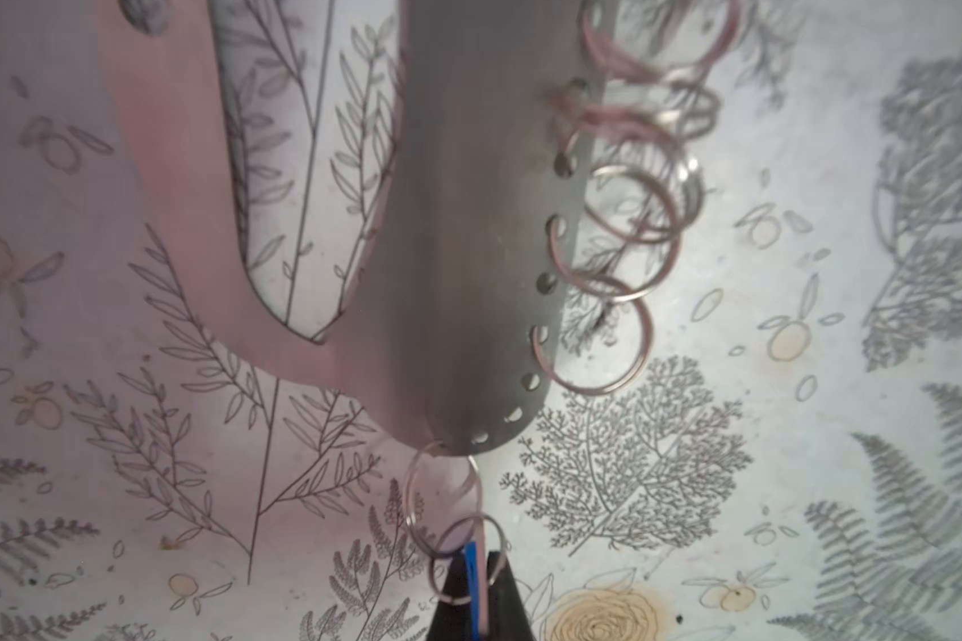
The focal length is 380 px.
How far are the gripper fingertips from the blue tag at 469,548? 0.009 m
